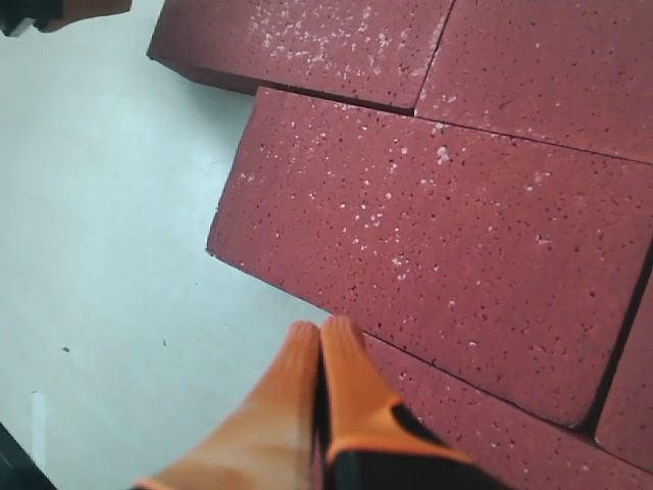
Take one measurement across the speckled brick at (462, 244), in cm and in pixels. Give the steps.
Actual size ≈ 23.1 cm
Opposite edges: (235, 164), (627, 302)
Size in pixels = √((627 − 235)² + (302 − 164)²) = 416 px
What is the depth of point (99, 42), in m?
0.515
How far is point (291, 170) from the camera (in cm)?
30.8
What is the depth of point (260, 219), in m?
0.314
